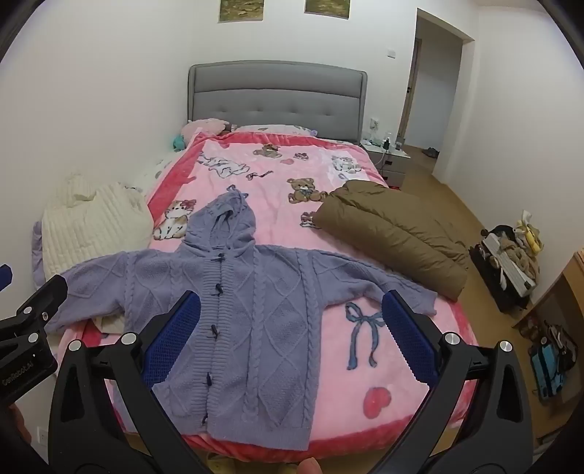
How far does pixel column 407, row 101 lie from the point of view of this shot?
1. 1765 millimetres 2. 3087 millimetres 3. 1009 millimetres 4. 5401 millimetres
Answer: 2
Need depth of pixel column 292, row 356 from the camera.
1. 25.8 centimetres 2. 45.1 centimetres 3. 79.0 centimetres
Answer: 2
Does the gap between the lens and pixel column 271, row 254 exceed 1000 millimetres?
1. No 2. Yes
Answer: 1
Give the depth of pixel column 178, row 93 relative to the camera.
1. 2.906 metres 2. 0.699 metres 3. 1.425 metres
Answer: 3
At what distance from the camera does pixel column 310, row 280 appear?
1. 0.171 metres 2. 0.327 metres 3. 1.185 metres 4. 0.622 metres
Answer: 4
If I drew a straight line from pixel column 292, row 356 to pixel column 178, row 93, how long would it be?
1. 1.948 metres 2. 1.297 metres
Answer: 1
